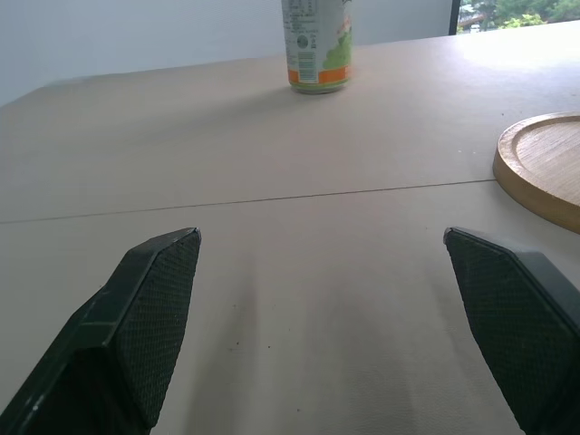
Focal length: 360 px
What's the camera's distance to point (206, 382)?
10.1 cm

What's the camera's distance to point (449, 343)?
10.0 cm

What's the camera's distance to point (393, 331)?
11.2 cm

What's the camera's distance to point (376, 228)?
15.8 cm

What's the camera's distance to point (484, 238)?
8.4 cm

